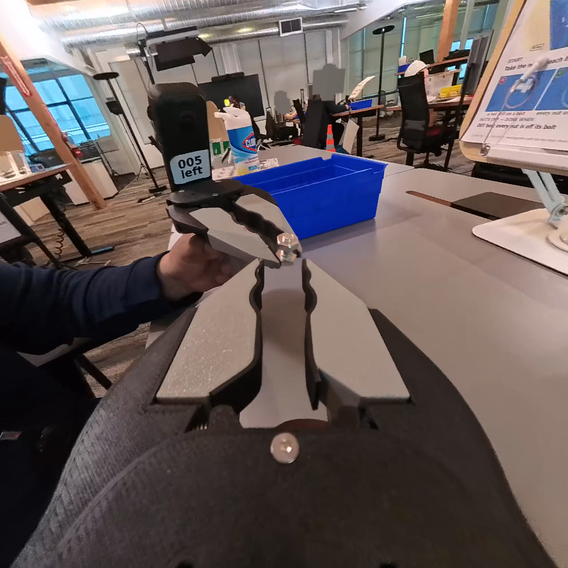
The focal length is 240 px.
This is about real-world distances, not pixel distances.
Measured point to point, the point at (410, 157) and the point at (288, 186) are 3.42 m apart.
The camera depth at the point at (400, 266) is 0.35 m.
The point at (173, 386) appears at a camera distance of 0.07 m.
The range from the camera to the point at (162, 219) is 3.33 m.
